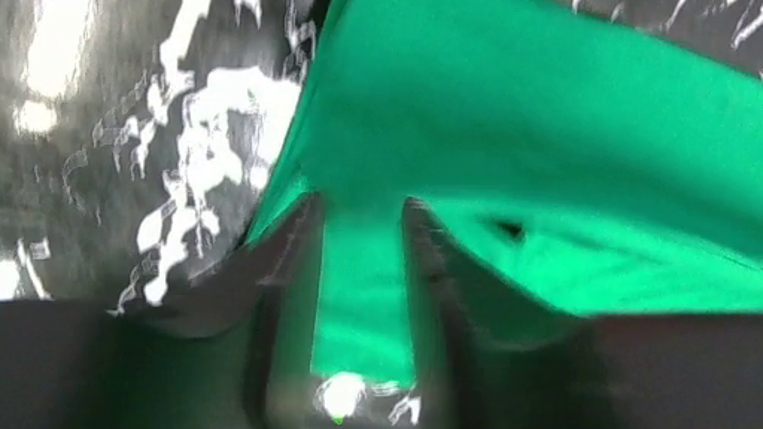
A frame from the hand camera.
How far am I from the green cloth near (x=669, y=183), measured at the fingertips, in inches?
7.1 in in a straight line.
